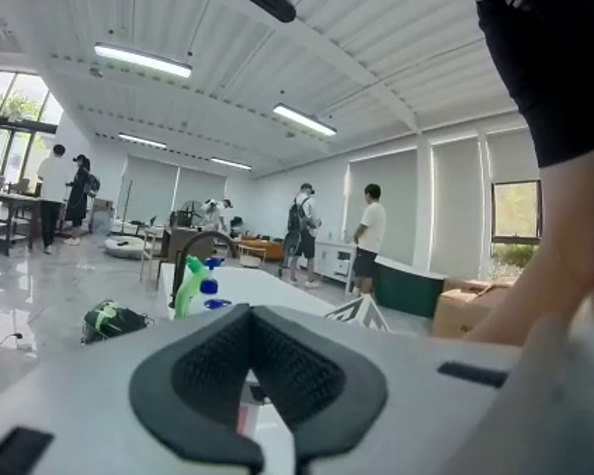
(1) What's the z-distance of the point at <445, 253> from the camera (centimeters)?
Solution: Maybe 323.3 cm.
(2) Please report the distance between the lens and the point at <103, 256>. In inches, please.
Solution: I'd say 106.4 in.
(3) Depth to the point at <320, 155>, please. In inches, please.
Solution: Around 188.3 in.
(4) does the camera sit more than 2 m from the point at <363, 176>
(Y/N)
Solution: Y
